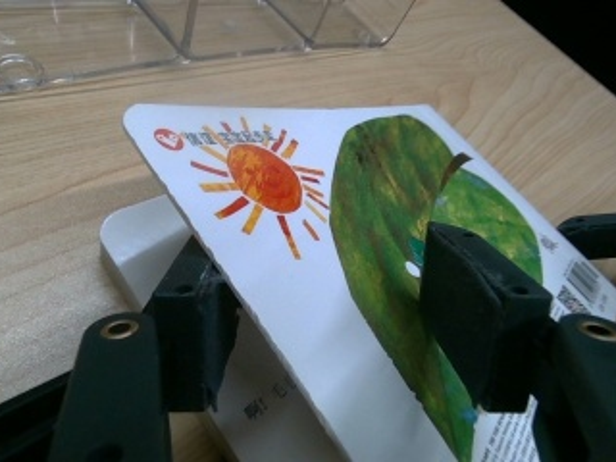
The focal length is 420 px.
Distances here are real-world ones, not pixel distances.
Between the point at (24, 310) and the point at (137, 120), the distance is six centimetres.
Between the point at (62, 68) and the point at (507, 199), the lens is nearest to the point at (62, 68).
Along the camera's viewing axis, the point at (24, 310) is ten centimetres out.
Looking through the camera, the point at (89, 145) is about fourteen centimetres away.
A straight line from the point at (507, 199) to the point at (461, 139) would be four centimetres long.
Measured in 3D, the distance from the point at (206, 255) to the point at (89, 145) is nine centimetres.
